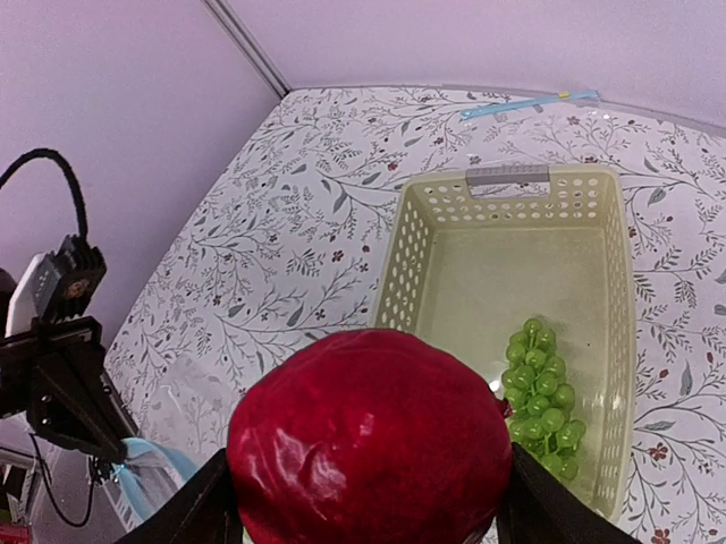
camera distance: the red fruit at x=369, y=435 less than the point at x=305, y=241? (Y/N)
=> Y
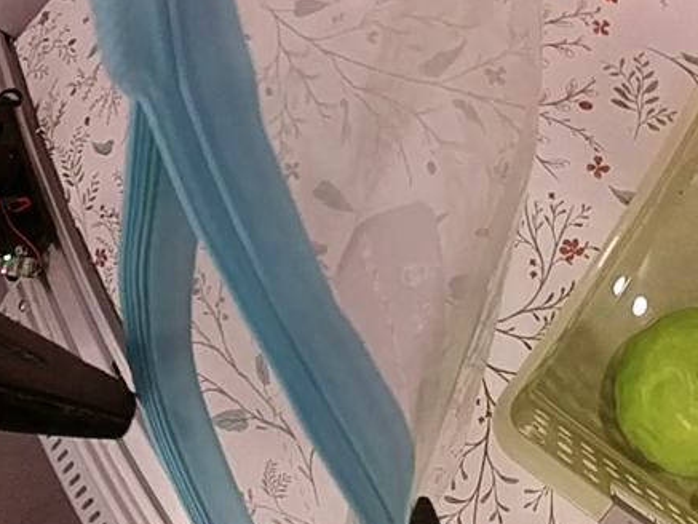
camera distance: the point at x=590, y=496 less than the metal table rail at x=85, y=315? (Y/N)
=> Y
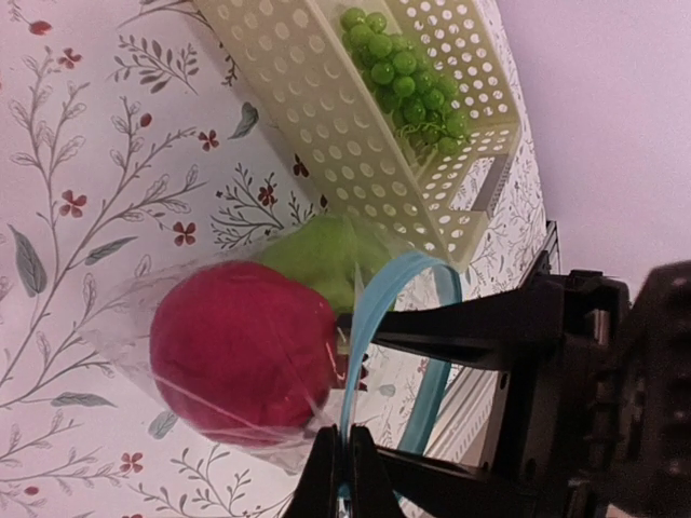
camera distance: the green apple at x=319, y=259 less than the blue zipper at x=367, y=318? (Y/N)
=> N
